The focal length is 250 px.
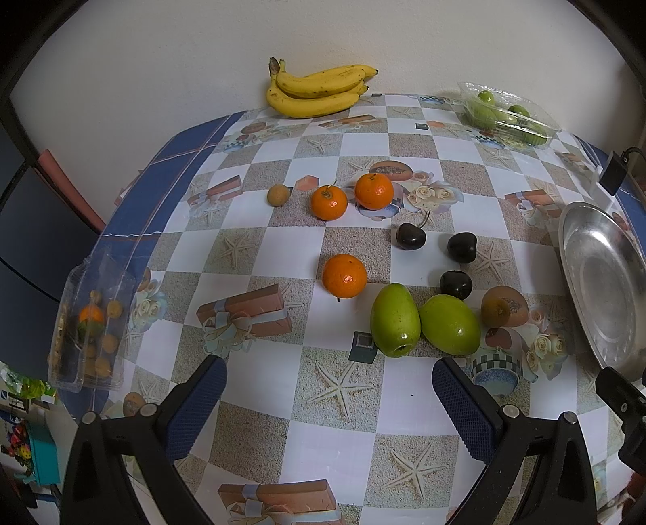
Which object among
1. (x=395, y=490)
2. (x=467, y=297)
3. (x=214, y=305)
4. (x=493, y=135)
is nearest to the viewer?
(x=395, y=490)

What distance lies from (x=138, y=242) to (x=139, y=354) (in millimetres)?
194

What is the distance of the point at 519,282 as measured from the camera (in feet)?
0.61

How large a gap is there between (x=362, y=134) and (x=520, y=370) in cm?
35.5

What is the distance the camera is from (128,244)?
1.038 ft

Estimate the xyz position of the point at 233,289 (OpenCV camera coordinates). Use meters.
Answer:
(-0.093, 0.005, 0.235)

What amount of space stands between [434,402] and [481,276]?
120 millimetres

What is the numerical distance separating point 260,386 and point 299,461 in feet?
0.23

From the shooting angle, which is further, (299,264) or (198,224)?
(198,224)

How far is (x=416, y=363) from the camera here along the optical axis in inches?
6.90

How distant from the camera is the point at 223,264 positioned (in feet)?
0.83

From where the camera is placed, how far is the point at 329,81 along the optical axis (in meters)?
0.33

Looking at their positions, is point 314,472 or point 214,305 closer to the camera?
point 314,472

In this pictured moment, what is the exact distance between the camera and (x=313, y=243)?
0.24 meters

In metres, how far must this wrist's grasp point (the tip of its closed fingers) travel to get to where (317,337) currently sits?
0.07

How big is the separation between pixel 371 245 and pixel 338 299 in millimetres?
62

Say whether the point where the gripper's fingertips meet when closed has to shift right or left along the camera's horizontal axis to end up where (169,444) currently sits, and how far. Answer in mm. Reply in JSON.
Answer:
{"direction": "left", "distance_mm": 49}

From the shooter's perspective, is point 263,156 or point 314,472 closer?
point 314,472

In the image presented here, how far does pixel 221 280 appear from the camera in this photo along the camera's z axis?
0.797 ft

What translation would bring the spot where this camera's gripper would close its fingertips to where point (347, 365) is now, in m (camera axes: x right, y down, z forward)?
(0.015, 0.028, 0.054)

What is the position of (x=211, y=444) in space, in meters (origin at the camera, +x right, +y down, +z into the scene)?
(-0.102, 0.141, 0.167)

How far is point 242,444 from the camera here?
16.6 centimetres

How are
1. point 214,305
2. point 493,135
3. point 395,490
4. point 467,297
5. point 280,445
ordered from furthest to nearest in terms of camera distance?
point 493,135
point 214,305
point 467,297
point 280,445
point 395,490

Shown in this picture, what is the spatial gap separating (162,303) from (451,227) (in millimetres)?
331

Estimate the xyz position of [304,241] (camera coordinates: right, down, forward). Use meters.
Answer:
(-0.023, -0.044, 0.247)

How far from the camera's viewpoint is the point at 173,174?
1.263 ft

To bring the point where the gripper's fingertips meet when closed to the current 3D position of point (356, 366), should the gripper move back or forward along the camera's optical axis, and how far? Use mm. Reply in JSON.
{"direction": "forward", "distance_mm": 53}
